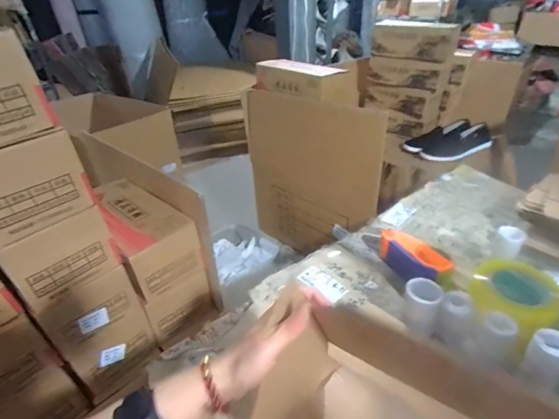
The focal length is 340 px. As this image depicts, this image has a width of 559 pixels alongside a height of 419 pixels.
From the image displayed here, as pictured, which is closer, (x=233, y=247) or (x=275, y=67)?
(x=275, y=67)

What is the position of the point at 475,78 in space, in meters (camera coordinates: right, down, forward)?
(0.854, -0.571, 1.504)

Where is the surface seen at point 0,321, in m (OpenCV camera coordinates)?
(-0.358, 0.144, 0.443)

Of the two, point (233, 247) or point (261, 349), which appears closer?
point (261, 349)

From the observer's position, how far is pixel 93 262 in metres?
0.499

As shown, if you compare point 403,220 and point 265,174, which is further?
point 265,174

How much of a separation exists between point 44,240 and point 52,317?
4.78 inches

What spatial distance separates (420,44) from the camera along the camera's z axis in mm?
1376

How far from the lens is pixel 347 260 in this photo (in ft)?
2.517

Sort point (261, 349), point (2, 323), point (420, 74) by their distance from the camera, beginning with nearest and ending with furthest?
point (261, 349)
point (2, 323)
point (420, 74)

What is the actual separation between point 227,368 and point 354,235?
0.592 meters

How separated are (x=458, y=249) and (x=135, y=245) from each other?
686 mm

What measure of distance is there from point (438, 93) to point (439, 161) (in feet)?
1.167

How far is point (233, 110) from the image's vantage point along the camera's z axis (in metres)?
2.728

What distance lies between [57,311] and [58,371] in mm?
107

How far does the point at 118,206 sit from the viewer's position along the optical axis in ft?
2.239

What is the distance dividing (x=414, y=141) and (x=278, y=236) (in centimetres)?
69.2

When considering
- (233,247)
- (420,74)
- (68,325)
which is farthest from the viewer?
(420,74)

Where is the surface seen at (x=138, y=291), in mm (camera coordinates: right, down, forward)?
(-235, 136, 576)

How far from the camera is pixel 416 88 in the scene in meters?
1.480

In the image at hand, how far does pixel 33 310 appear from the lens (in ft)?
1.510

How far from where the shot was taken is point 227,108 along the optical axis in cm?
267.8

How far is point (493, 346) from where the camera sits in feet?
1.557
